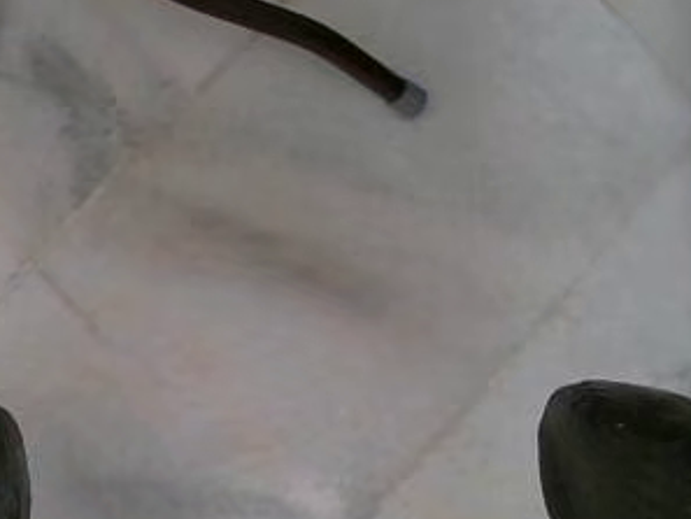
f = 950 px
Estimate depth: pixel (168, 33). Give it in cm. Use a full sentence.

The camera sees pixel (168, 33) at a depth of 77.3 cm.

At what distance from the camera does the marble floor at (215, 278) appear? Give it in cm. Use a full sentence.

In this image, the depth of the marble floor at (215, 278) is roughly 70.6 cm.

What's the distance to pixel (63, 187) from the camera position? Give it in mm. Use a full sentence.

The distance between the lens and pixel (63, 187) is 716 mm.

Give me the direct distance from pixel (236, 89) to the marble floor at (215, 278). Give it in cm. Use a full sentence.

The vector from pixel (236, 89) to the marble floor at (215, 278) has a length of 15.9 cm.

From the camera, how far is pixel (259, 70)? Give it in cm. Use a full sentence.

Pixel (259, 70) has a depth from the camera of 77.0 cm.

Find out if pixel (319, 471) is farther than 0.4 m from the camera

yes

